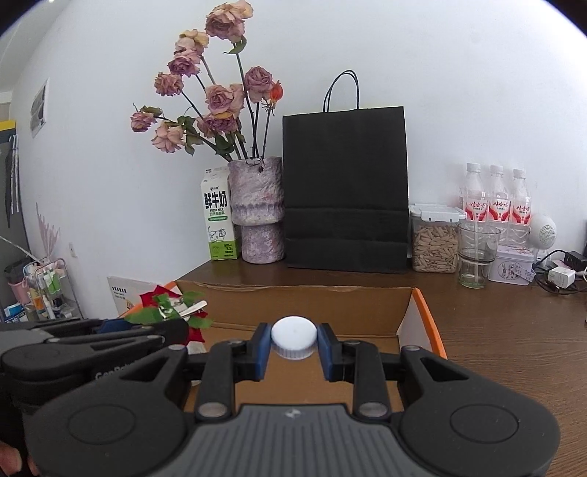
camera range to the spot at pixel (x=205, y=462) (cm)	3.8
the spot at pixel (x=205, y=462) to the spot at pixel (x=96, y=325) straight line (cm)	18.0
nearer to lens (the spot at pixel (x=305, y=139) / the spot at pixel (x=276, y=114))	spot at pixel (x=305, y=139)
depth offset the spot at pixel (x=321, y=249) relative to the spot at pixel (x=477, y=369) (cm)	32.3
